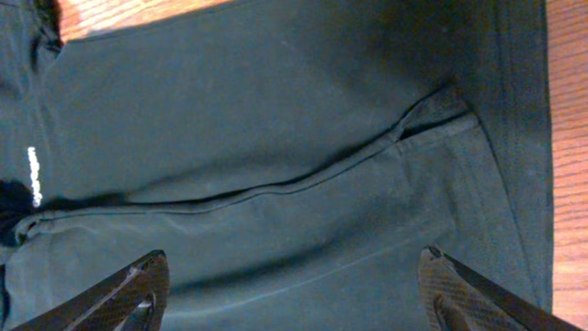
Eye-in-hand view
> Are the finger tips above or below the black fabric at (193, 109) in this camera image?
In the camera image, the finger tips are below the black fabric at (193, 109).
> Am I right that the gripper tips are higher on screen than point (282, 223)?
No.
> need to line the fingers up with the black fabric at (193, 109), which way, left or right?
I'd say left.
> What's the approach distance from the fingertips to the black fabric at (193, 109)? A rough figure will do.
16 cm ahead.
